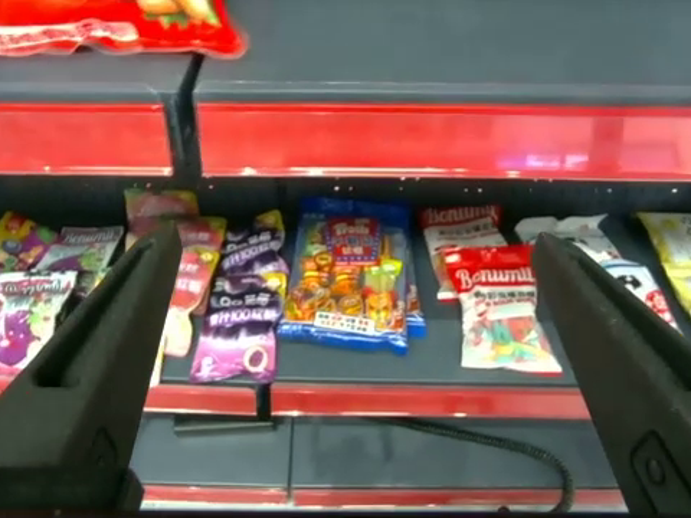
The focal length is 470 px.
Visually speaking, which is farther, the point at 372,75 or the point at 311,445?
the point at 311,445

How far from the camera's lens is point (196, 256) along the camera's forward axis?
58.7 centimetres

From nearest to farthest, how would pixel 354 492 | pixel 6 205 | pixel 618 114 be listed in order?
pixel 618 114, pixel 6 205, pixel 354 492

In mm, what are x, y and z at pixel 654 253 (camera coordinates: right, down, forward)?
(400, -6, 633)

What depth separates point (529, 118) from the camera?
23.1 centimetres

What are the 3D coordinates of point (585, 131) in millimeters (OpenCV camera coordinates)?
(115, -61, 235)

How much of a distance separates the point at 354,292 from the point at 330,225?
0.335 feet

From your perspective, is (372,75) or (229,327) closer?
(372,75)

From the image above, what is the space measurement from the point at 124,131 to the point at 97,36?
63 mm

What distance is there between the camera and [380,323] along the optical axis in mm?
519

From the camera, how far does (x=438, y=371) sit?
517 millimetres

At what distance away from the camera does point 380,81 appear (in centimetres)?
23.6

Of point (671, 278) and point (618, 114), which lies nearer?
point (618, 114)

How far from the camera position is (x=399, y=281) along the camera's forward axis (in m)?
0.556

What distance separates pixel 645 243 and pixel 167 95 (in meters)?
0.637

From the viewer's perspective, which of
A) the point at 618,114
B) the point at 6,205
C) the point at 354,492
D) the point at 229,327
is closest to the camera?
the point at 618,114

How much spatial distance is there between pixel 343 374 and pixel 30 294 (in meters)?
0.376

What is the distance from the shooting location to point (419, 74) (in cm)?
24.0

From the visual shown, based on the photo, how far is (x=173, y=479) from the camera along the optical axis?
75.7 cm

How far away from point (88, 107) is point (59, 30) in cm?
5.8

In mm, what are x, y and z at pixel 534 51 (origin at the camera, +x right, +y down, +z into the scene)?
(100, -110, 257)

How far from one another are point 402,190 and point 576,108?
40.4 cm

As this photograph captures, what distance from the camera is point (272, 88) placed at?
0.757 ft
